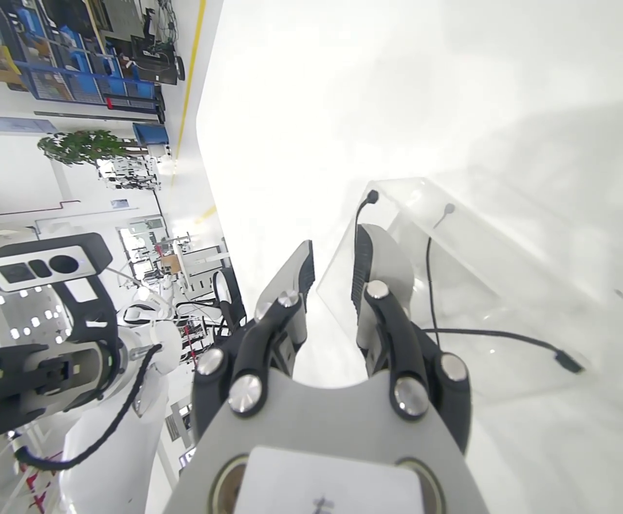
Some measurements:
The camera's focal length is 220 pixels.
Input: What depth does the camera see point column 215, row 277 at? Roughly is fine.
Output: about 260 cm
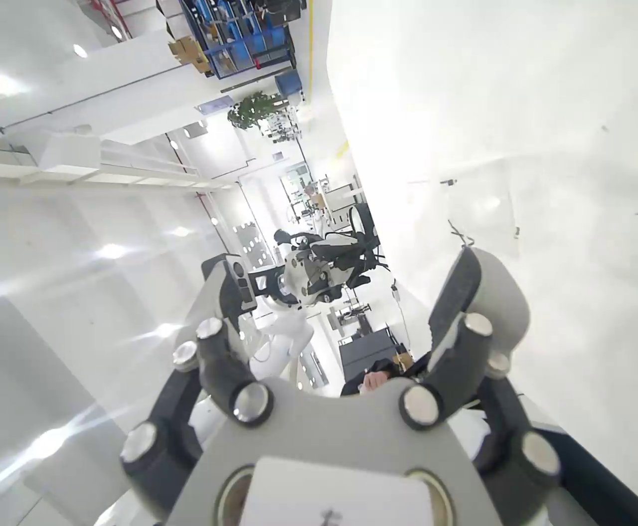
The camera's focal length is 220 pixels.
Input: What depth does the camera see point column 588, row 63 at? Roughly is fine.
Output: about 11 cm
